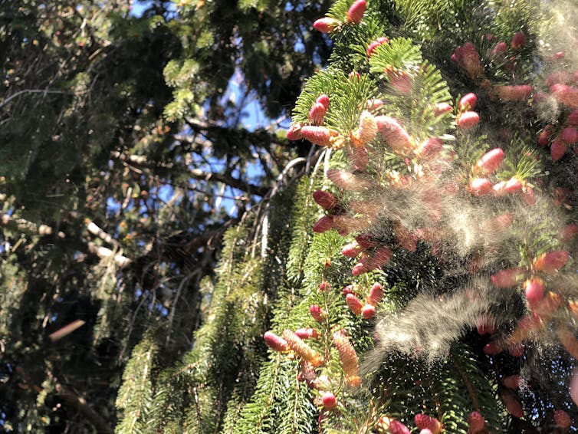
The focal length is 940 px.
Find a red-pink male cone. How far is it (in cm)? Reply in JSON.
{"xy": [551, 261], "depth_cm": 52.6}
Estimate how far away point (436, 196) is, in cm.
55.1
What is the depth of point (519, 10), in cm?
61.6
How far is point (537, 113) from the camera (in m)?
0.59
